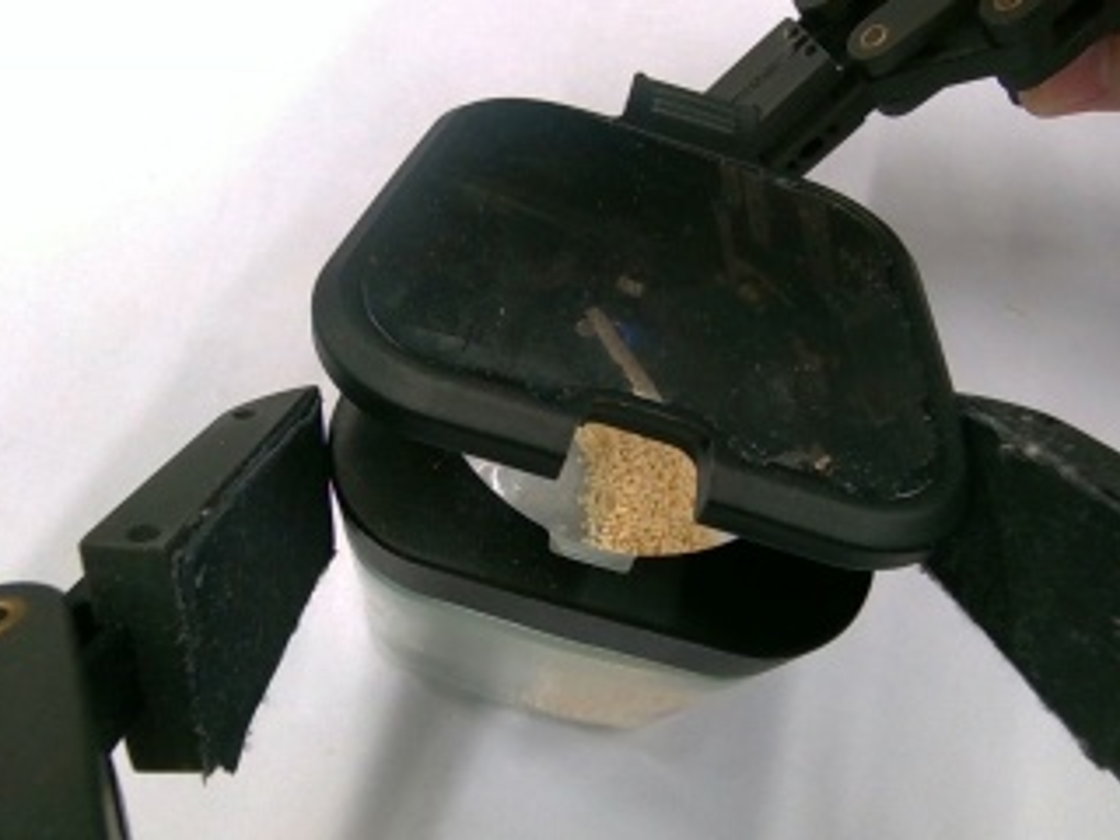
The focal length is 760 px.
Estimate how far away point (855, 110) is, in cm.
15.4
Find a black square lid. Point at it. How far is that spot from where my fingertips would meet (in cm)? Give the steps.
Where the fingertips would meet: at (617, 433), depth ≈ 11.2 cm
Black square lid: at (582, 274), depth ≈ 8.4 cm
Ahead = object depth - fingertip depth = 8.4 - 11.2 = -2.8 cm
Right of the fingertips ≈ -0.6 cm
Down from the fingertips ≈ -1.8 cm
Total distance = sqrt(ahead^2 + right^2 + down^2) = sqrt((-2.8)^2 + (-0.6)^2 + (-1.8)^2) = 3.4 cm
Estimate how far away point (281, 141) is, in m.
0.228
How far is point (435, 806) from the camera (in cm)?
15.1
